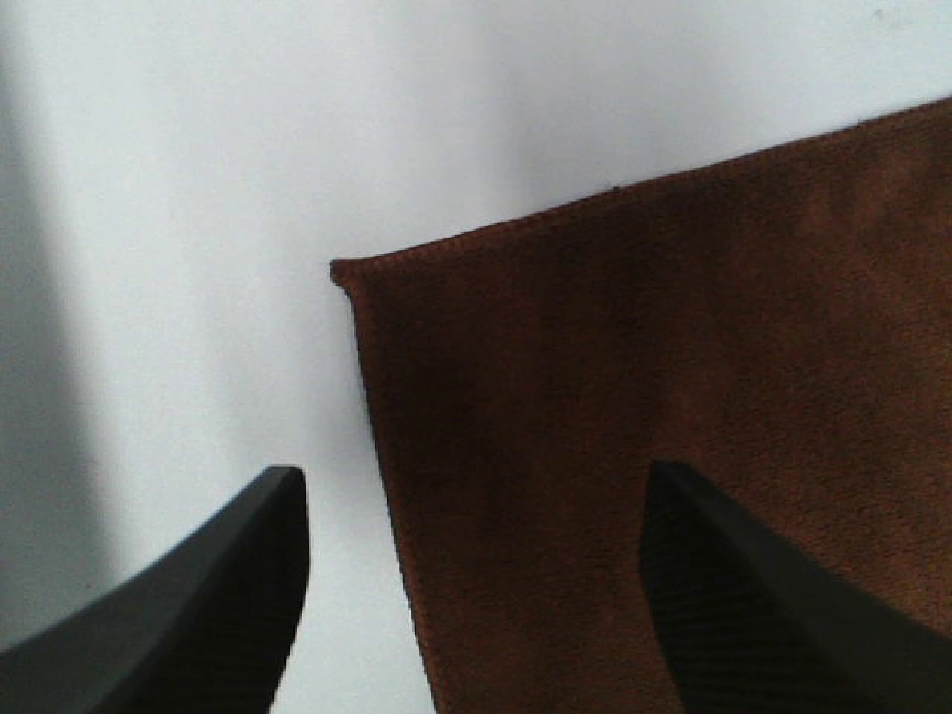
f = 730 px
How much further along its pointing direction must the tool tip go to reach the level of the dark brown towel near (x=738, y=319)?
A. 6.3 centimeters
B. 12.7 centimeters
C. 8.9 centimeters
A
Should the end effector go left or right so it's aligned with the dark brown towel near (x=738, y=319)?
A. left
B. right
B
